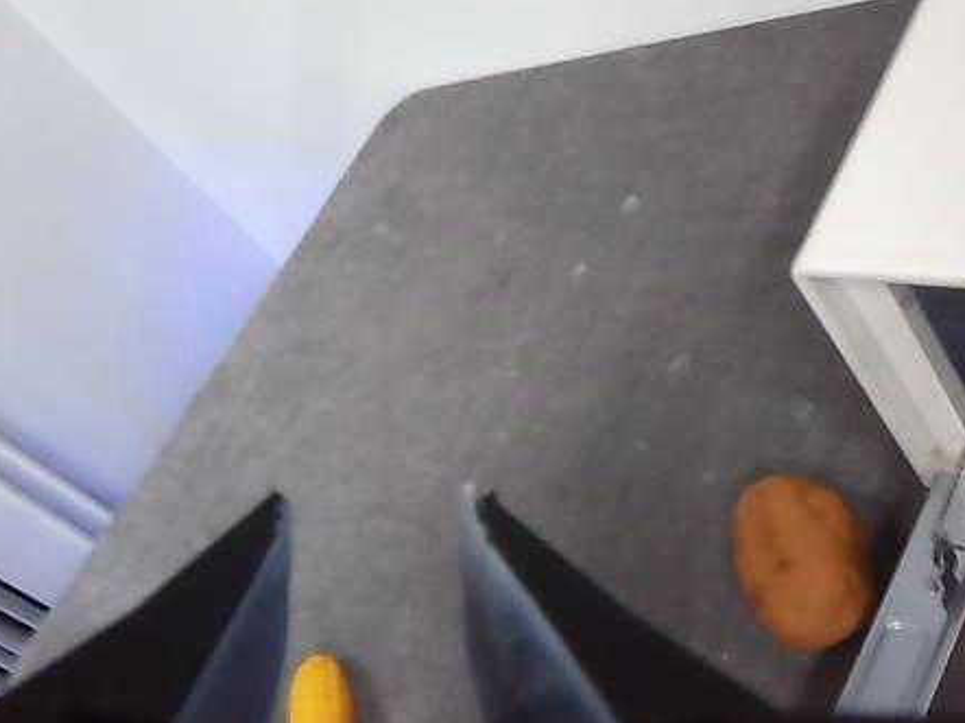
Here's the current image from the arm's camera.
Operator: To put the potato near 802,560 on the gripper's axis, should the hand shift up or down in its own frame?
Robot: down
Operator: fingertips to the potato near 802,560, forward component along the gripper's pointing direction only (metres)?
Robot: 0.275 m
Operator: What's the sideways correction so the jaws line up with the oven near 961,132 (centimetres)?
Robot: right: 21.3 cm
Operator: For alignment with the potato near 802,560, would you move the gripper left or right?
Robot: right
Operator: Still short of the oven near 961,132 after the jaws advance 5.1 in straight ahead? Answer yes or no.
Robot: yes
